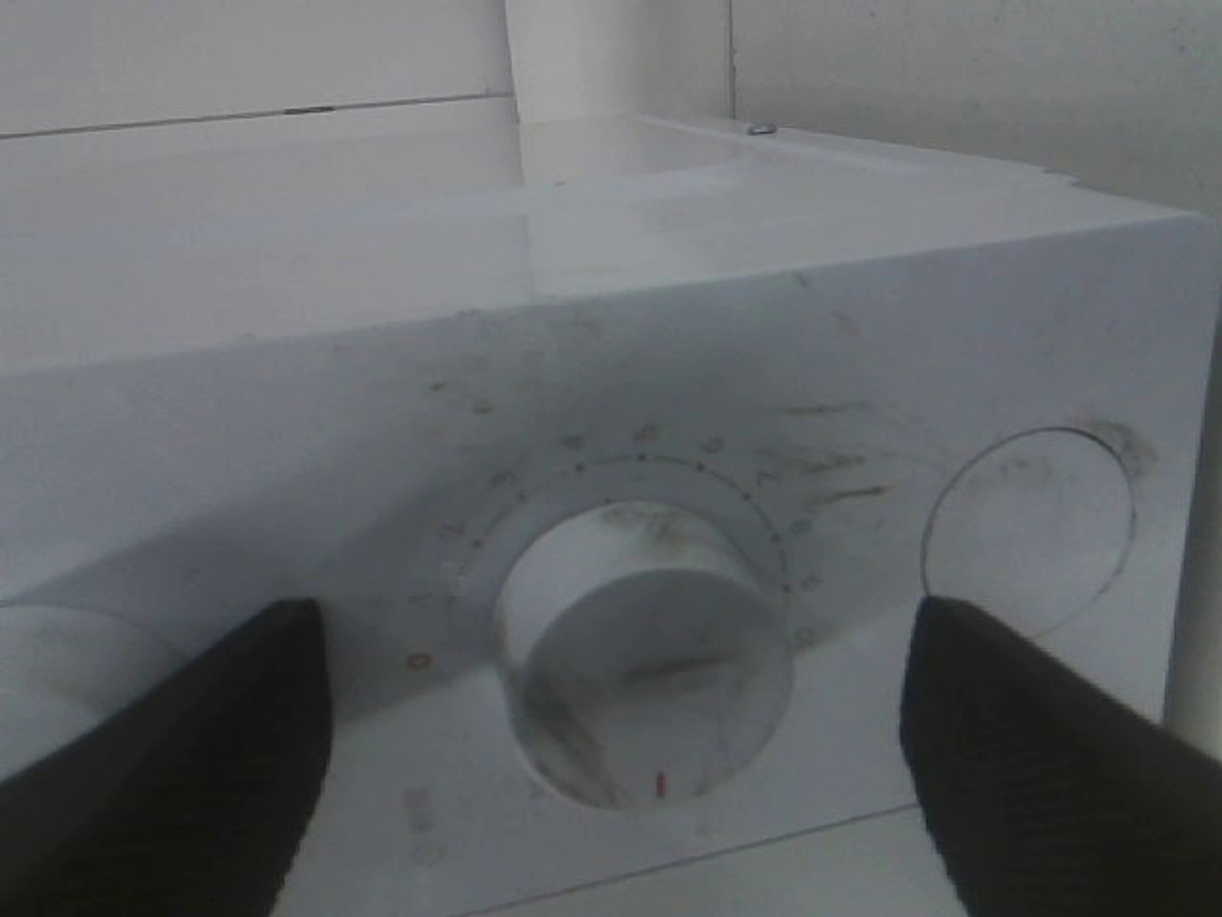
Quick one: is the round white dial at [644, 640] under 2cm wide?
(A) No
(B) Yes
A
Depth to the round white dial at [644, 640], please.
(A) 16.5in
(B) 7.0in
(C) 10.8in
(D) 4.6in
D
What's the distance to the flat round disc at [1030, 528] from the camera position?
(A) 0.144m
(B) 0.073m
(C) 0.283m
A
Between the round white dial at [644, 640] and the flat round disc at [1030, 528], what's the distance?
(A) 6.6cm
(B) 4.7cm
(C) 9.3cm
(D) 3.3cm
A
